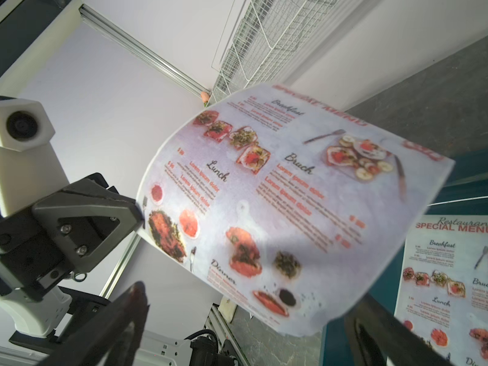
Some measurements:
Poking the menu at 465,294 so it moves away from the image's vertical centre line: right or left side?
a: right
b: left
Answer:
b: left
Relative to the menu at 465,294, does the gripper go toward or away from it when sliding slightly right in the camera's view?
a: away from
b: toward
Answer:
b: toward
